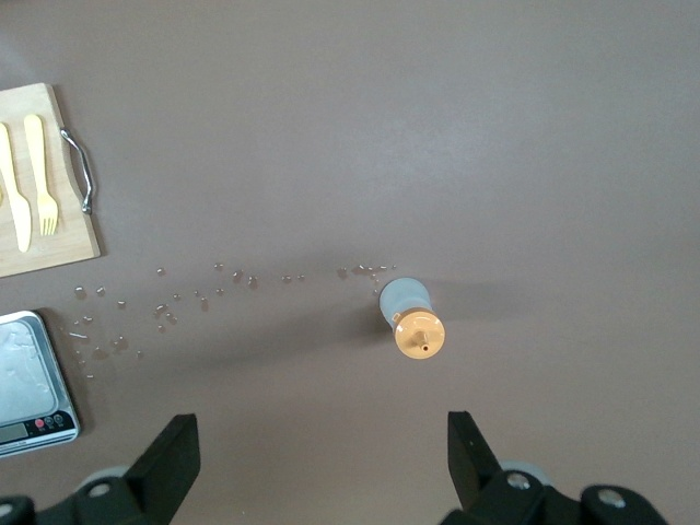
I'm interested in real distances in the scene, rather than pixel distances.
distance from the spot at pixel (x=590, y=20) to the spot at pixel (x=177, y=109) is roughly 562 mm
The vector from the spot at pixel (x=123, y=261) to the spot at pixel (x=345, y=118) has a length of 375 mm.
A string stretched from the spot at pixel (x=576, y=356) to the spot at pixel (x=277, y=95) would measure 566 mm.
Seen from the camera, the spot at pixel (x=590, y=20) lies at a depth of 551 mm.
